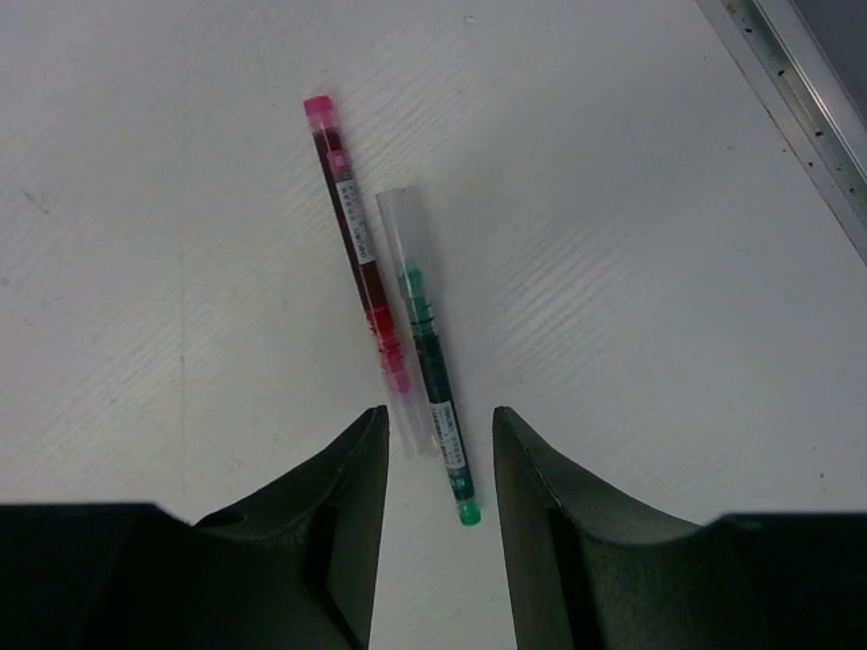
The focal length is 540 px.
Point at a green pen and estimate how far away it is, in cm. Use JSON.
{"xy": [398, 203], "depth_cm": 19.7}
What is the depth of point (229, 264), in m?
0.203
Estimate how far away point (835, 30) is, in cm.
18.6
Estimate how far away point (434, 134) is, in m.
0.191
